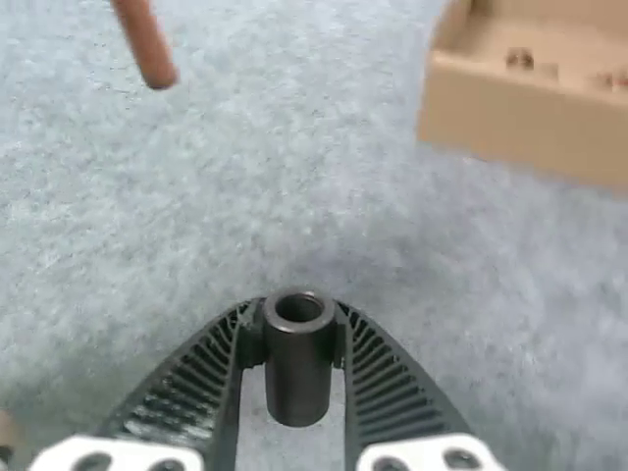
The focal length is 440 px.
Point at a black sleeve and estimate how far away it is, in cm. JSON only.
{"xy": [297, 353], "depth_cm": 11.8}
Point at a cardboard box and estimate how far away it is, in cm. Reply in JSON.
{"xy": [510, 127], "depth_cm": 29.3}
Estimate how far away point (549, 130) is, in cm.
28.4
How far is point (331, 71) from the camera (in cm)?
38.3
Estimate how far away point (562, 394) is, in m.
0.230
